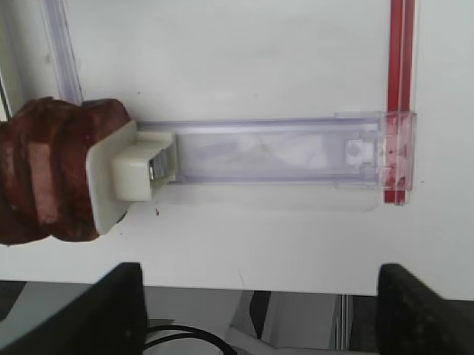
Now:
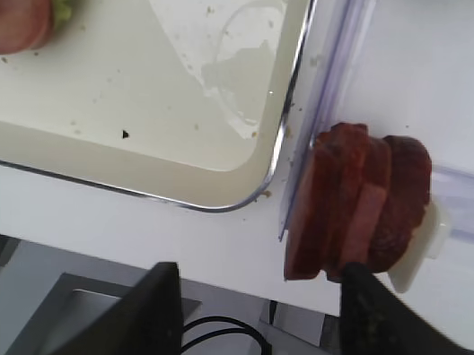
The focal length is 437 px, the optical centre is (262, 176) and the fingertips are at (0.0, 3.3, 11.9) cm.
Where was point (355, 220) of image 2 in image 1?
[34, 178]
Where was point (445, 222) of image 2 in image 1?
[143, 162]
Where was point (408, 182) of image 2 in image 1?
[78, 133]
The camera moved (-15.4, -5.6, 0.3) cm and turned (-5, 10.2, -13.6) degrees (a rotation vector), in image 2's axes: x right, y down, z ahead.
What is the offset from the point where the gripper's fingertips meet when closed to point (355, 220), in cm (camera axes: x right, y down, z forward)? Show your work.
Match in image 1: (34, 178)
Lens distortion: small
Corrected for the turn = (34, 178) rotated by (5, -10.2, 13.6) degrees = (-67, 67)
Parallax in x = -67 − 355 = -422 px
Pixels from centre = -67 − 262 = -329 px
Depth = (focal length × move right − pixels from centre × move ahead) ÷ parallax = (437 × (-15.4) − (-329) × 0.3) ÷ (-422) = (-6729.8 − (-98.7)) ÷ (-422) = -6631.1 ÷ (-422) = 15.7 cm
Right of the camera = (x − centre x) × depth ÷ focal length = (355 − 262) × 15.7 ÷ 437 = 3.3 cm
Down from the camera = (y − centre y) × depth ÷ focal length = (220 − 176) × 15.7 ÷ 437 = 1.6 cm
Offset = (right, down, depth) − fingertips = (3.3, 1.6, 15.7) − (0.0, 3.3, 11.9) = (3.3, -1.7, 3.8) cm
Is that point where the fingertips would close? no
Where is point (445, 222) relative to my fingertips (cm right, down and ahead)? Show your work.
Match in image 1: (143, 162)
Lens distortion: small
Corrected for the turn = (143, 162) rotated by (5, -10.2, 13.6) degrees = (65, 82)
Parallax in x = 65 − 445 = -380 px
Pixels from centre = 65 − 262 = -197 px
Depth = (focal length × move right − pixels from centre × move ahead) ÷ parallax = (437 × (-15.4) − (-197) × 0.3) ÷ (-380) = (-6729.8 − (-59.1)) ÷ (-380) = -6670.7 ÷ (-380) = 17.6 cm
Right of the camera = (x − centre x) × depth ÷ focal length = (445 − 262) × 17.6 ÷ 437 = 7.4 cm
Down from the camera = (y − centre y) × depth ÷ focal length = (222 − 176) × 17.6 ÷ 437 = 1.9 cm
Offset = (right, down, depth) − fingertips = (7.4, 1.9, 17.6) − (0.0, 3.3, 11.9) = (7.4, -1.4, 5.7) cm
Is that point where the fingertips would close? no
